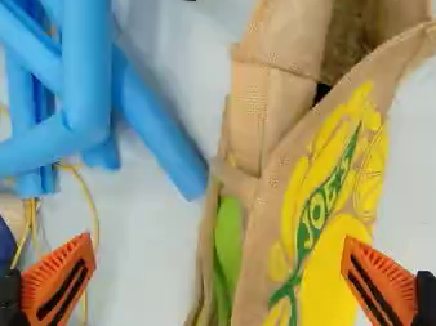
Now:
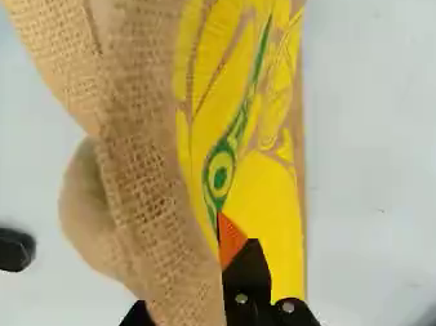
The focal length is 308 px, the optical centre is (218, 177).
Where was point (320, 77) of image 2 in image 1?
out of view
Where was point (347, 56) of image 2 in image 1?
out of view
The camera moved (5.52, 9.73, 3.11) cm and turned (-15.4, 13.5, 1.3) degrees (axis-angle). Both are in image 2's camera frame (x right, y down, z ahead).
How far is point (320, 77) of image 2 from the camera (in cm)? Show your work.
In image 1: out of view, so can't triangulate
Depth by eye ≈ 45.0 cm
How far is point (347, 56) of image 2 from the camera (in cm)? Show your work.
In image 1: out of view, so can't triangulate
Depth by eye ≈ 43.8 cm
